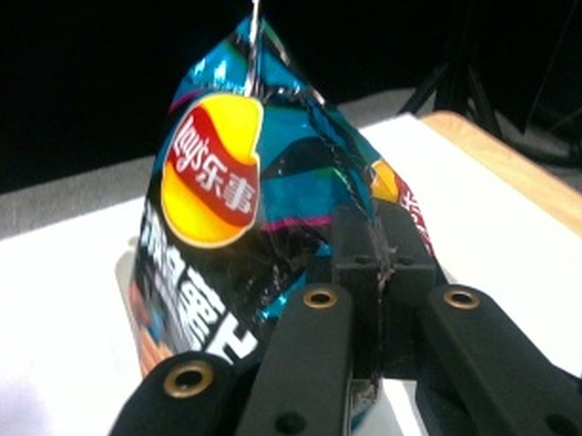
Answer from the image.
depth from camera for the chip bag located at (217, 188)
4.9 in
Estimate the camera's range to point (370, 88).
60.7 in
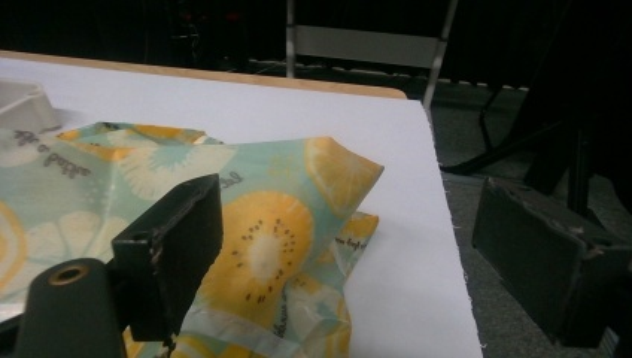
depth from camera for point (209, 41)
76.5 in
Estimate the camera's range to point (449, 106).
72.9 in
